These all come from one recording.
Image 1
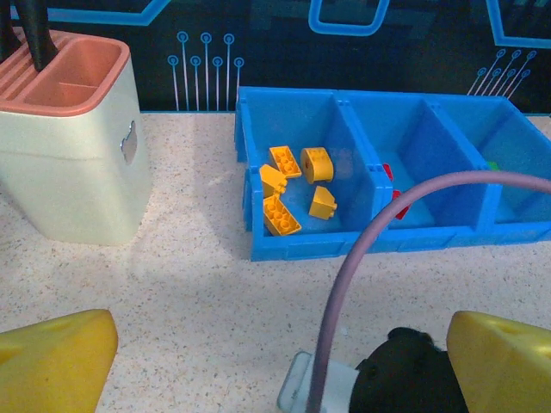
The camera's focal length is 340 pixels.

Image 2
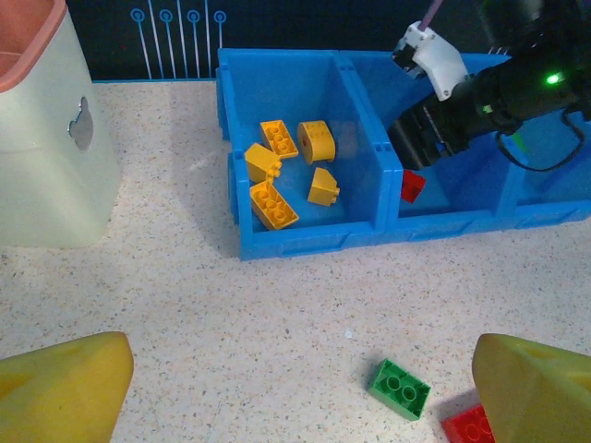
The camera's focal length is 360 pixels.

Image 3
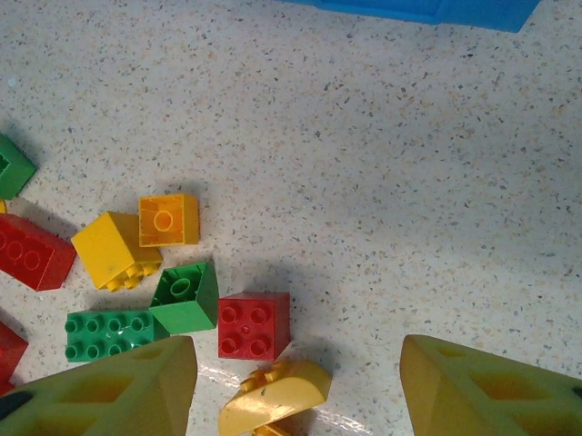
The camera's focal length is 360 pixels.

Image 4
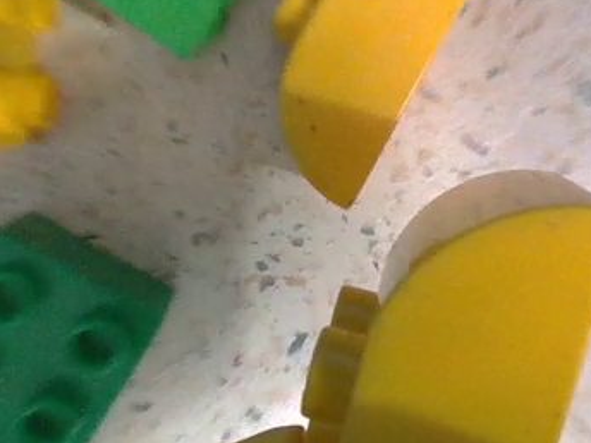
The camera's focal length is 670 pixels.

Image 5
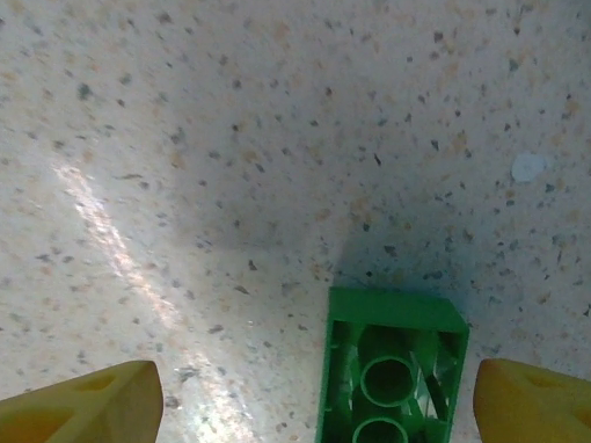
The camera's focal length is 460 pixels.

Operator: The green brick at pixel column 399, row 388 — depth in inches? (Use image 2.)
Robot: 13.0
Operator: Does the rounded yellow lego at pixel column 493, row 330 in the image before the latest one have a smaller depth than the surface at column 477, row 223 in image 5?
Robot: yep
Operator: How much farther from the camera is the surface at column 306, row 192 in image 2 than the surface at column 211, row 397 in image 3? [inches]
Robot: 9.1
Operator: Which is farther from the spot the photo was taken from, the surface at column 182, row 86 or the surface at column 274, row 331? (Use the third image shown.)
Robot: surface at column 182, row 86
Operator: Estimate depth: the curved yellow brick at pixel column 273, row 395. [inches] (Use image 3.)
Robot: 7.4
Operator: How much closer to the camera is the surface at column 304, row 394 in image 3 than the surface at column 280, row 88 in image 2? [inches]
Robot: 11.1
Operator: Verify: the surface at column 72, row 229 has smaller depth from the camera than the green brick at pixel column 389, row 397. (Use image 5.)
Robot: nope
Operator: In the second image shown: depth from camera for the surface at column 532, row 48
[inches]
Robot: 11.2
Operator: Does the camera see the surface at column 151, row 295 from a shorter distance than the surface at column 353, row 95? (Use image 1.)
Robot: yep
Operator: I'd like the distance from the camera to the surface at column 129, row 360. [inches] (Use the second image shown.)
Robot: 3.7
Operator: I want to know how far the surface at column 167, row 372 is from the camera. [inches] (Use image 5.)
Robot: 5.2
